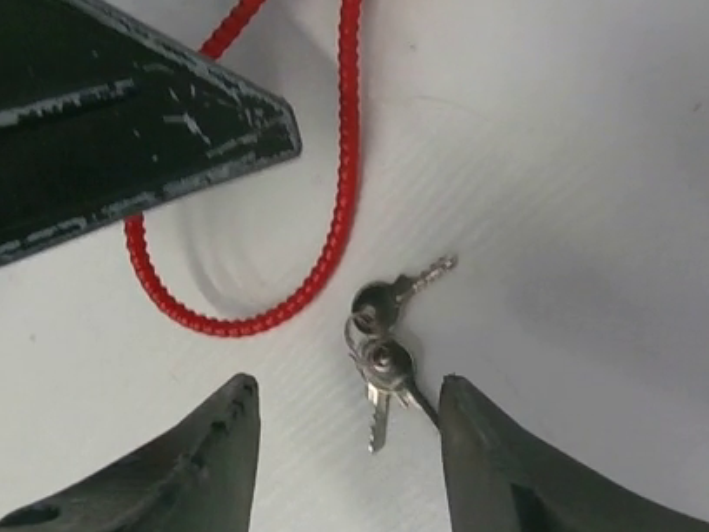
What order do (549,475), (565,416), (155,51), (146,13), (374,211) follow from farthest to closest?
(146,13) > (374,211) > (565,416) > (155,51) > (549,475)

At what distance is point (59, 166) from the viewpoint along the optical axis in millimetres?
133

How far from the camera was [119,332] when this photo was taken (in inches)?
8.74

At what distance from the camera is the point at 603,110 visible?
15.9 cm

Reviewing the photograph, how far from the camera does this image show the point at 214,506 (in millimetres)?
99

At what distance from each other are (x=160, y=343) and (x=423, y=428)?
3.56 inches

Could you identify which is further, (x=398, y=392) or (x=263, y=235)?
(x=263, y=235)

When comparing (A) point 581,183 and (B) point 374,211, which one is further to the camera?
(B) point 374,211

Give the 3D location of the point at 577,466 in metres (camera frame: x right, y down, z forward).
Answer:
(0.031, 0.028, 0.092)

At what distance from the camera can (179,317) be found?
0.196 metres

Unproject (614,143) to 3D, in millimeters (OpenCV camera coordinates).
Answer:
(60, -28, 157)

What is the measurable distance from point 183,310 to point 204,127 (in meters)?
0.070

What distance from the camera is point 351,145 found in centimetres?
18.1

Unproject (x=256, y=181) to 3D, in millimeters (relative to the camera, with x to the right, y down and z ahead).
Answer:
(-29, -24, 200)

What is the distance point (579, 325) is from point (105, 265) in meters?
0.152

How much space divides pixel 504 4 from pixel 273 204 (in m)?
0.081

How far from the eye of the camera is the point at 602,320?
0.157 meters

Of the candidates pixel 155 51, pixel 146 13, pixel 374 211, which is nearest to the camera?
pixel 155 51

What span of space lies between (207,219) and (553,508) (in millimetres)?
155

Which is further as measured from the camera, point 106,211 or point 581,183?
point 581,183

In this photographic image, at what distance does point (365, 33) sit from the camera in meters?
0.186

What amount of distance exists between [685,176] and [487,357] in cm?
6.1

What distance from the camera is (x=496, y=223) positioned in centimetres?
16.9
